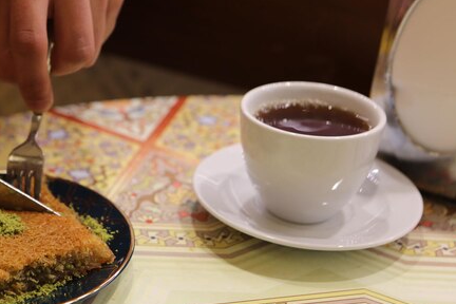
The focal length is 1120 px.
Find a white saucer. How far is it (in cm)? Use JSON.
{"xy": [333, 233], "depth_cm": 73.0}
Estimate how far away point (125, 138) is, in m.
0.872
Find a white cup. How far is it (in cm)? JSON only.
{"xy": [307, 157], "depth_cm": 70.6}
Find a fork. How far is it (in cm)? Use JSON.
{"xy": [27, 155], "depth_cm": 74.9}
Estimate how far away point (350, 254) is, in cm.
72.4
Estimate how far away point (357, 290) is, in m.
0.687
